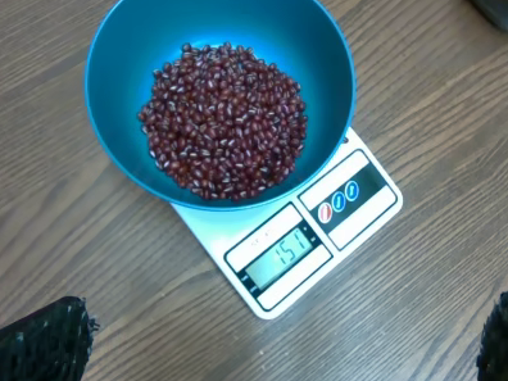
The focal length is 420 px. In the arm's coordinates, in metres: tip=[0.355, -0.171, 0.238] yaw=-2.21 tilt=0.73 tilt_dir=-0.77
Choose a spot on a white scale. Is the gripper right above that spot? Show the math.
White scale: at (280, 243)
Going straight down, the gripper lands at: (257, 297)
Error right in the image ≈ 0.016 m
Error up in the image ≈ 0.041 m
Image right, in the arm's axes = (cos(yaw), sin(yaw)) = (cos(-2.21), sin(-2.21)) = (-0.597, -0.803)
Image up, in the arm's axes = (-sin(yaw), cos(yaw)) = (0.803, -0.597)
Move = error right × image right + error up × image up = 0.016 × (-0.597, -0.803) + 0.041 × (0.803, -0.597) = (0.023, -0.037) m
New position = tip + move = (0.355, -0.171) + (0.023, -0.037) = (0.378, -0.208) m
Distance to move = √(0.023² + (-0.037)²) = 0.044 m
Lined up (within 0.02 m)? 0.044 ≥ 0.02, so no
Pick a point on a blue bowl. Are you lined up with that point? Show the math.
Blue bowl: at (213, 1)
Going straight down, the gripper lands at: (257, 297)
Error right in the image ≈ -0.041 m
Error up in the image ≈ 0.208 m
Image right, in the arm's axes = (cos(yaw), sin(yaw)) = (cos(-2.21), sin(-2.21)) = (-0.597, -0.803)
Image up, in the arm's axes = (-sin(yaw), cos(yaw)) = (0.803, -0.597)
Move = error right × image right + error up × image up = -0.041 × (-0.597, -0.803) + 0.208 × (0.803, -0.597) = (0.192, -0.091) m
New position = tip + move = (0.355, -0.171) + (0.192, -0.091) = (0.547, -0.262) m
Distance to move = √(0.192² + (-0.091)²) = 0.212 m
Lined up (within 0.02 m)? 0.212 ≥ 0.02, so no
